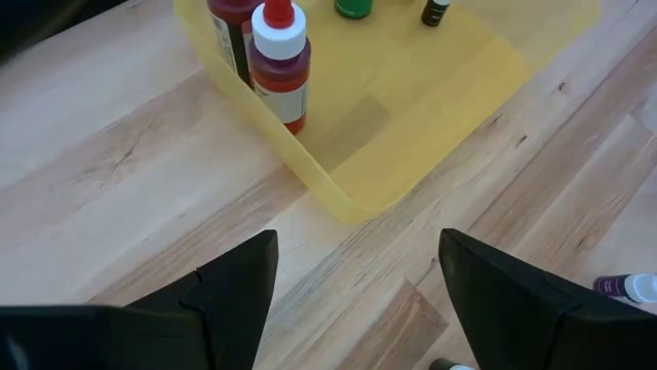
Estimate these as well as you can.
Query: After rotating the image 180 degrees, is the small bottle at (279, 46) on the left or right of the tiny dark food coloring bottle at (434, 14)?
Result: right
Query: If a person has spotted the small bottle at (279, 46), is looking leftward in the picture the right advice for finding the tiny dark food coloring bottle at (434, 14)?
Result: no
